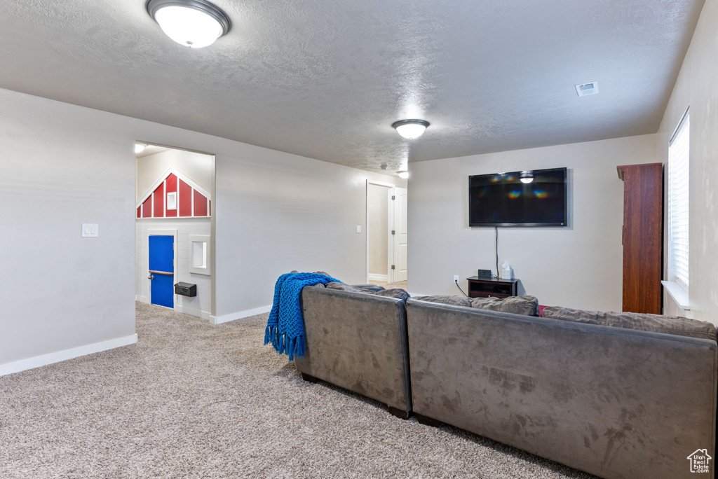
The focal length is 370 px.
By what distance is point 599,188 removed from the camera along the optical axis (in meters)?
4.38

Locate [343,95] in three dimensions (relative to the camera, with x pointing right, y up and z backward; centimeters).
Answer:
(-12, 114, -291)

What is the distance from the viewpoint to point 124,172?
137 inches

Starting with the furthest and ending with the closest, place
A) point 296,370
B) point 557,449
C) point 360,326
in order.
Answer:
point 296,370 → point 360,326 → point 557,449

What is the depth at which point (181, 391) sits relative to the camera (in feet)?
8.20

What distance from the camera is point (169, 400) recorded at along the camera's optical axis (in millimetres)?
2365

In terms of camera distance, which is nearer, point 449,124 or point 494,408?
point 494,408

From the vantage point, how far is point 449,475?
5.39ft

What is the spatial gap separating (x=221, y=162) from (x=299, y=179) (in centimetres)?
127

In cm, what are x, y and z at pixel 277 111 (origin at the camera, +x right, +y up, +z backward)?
(-73, 115, -330)

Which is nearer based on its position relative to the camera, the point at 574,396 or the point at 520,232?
the point at 574,396

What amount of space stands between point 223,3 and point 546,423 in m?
2.43

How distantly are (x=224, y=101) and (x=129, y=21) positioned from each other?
1170 mm

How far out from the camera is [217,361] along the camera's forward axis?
3.07 metres

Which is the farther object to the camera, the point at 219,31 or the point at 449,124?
the point at 449,124

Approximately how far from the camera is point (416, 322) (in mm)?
1987

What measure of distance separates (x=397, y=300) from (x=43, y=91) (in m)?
3.13

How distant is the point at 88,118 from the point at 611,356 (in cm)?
411

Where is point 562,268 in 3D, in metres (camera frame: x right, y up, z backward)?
(2.56, -0.37, -4.62)

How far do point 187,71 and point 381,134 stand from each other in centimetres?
216

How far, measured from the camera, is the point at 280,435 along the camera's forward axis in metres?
1.98

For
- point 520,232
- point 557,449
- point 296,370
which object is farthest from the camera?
point 520,232

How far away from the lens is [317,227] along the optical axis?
18.6 feet
